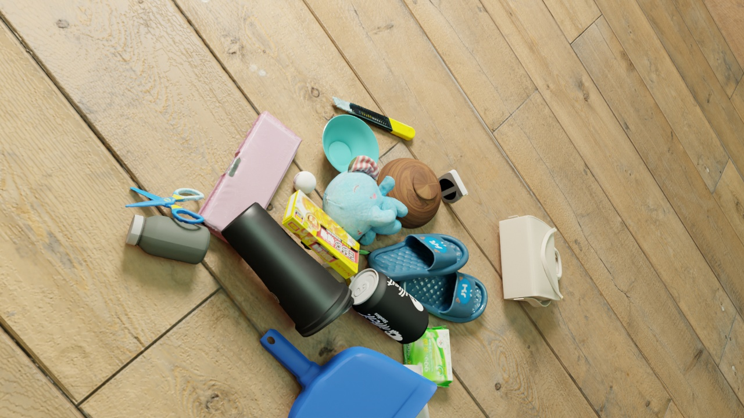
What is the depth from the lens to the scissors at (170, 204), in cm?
80.3
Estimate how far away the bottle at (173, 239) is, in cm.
78.7
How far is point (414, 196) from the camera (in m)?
1.026
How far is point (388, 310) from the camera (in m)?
0.900
